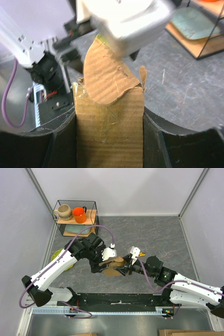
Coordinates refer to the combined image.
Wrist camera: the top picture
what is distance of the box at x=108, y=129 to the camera 9.9 centimetres
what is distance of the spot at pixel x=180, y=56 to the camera 51.5 centimetres
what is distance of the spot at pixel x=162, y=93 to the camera 43.7 centimetres
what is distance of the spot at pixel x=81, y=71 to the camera 19.0 centimetres
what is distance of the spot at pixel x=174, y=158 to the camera 6.2 centimetres
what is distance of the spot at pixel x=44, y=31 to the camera 64.8 centimetres
